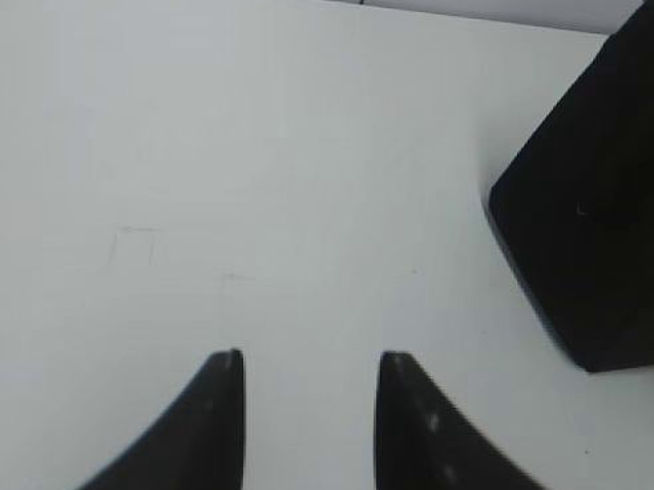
I'm trying to tell which is farther from the camera, the spot at (x=616, y=203) or the spot at (x=124, y=226).
=> the spot at (x=124, y=226)
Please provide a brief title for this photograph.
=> Open Gripper Above a White Surface
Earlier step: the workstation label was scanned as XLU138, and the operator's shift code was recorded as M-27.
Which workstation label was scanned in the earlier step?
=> The workstation label scanned was XLU138.
I need to know: is the spot at (x=57, y=44) nearer the camera than the spot at (x=614, y=157) is?
=> no
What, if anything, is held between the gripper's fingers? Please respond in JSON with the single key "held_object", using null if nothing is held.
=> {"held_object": null}
Let me know how far beyond the spot at (x=112, y=333) the spot at (x=146, y=28) sits along the viewing direction. (Unit: inches)
=> 8.8 in
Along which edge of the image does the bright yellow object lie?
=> Right edge, but it is black.
